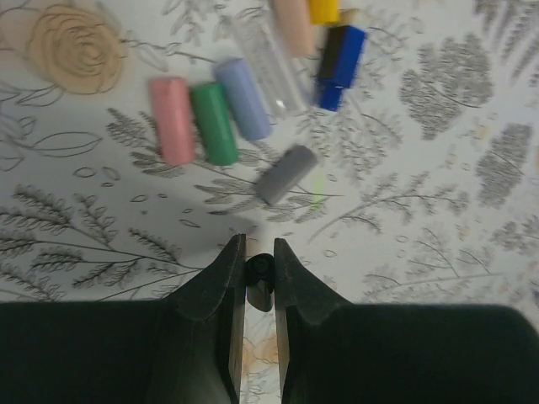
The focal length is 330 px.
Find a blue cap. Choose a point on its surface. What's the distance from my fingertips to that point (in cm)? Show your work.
Where the fingertips would meet: at (259, 245), depth ≈ 14.9 cm
Blue cap: at (232, 73), depth ≈ 12.2 cm
Forward = object depth - fingertip depth = 12.2 - 14.9 = -2.7 cm
Right of the fingertips ≈ -1.0 cm
Down from the fingertips ≈ -6.7 cm
Distance = sqrt(forward^2 + right^2 + down^2) = sqrt((-2.7)^2 + (-1.0)^2 + (-6.7)^2) = 7.3 cm
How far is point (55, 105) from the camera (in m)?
0.108
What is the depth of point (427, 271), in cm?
23.3
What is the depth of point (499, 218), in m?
0.251
